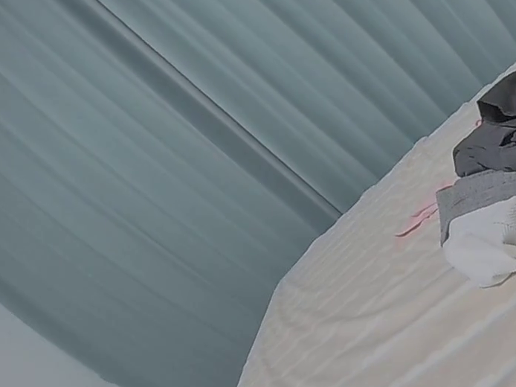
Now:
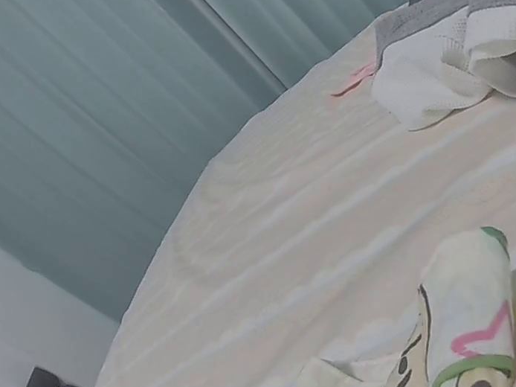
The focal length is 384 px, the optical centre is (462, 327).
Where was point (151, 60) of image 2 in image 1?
[213, 194]
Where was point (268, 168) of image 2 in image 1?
[352, 305]
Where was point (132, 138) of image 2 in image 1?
[202, 263]
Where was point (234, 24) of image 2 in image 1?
[286, 158]
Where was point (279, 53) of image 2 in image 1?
[328, 180]
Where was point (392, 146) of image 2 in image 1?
[470, 301]
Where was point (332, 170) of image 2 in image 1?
[421, 318]
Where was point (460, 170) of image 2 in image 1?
out of view
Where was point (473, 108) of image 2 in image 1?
out of view
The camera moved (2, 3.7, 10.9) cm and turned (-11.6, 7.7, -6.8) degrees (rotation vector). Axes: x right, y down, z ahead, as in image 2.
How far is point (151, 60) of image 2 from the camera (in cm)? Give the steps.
In image 1: (213, 194)
Lens distortion: too large to triangulate
Estimated depth: about 97.0 cm
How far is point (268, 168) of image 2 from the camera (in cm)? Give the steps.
In image 1: (352, 305)
Lens distortion: too large to triangulate
Estimated depth: about 52.2 cm
